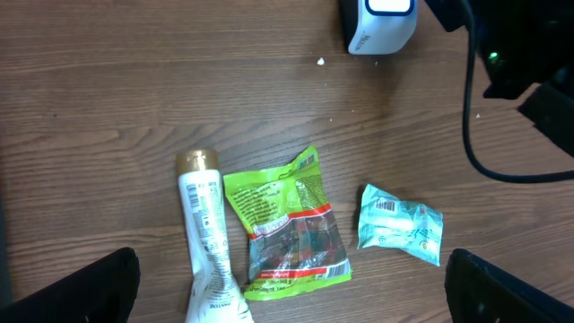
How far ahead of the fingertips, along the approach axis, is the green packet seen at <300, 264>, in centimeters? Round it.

18 centimeters

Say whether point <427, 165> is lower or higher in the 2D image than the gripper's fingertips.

higher

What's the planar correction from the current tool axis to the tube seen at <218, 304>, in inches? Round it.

left by 3 inches; down by 8 inches

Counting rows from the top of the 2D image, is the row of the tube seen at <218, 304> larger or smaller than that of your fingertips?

larger

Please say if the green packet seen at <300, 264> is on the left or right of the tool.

right

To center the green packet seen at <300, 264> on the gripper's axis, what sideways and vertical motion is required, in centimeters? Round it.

right by 1 centimeter, then down by 18 centimeters

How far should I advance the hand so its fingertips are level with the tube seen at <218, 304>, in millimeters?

137 millimeters

